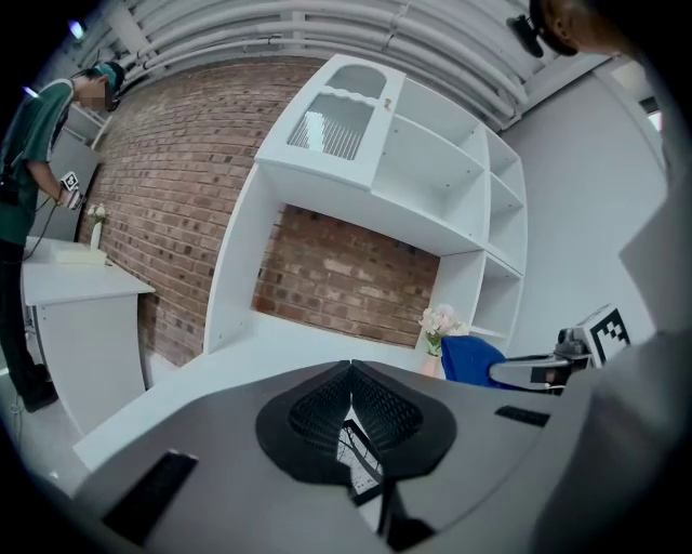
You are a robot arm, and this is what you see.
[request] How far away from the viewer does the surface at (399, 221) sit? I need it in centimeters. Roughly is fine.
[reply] about 48 centimeters
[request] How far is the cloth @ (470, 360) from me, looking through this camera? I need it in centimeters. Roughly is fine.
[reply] about 18 centimeters
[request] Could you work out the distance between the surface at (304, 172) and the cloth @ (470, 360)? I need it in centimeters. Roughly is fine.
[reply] about 49 centimeters
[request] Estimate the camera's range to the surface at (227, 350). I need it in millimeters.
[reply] about 385 millimeters
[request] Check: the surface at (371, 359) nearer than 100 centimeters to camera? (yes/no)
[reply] yes
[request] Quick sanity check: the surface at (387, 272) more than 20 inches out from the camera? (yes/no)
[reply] yes
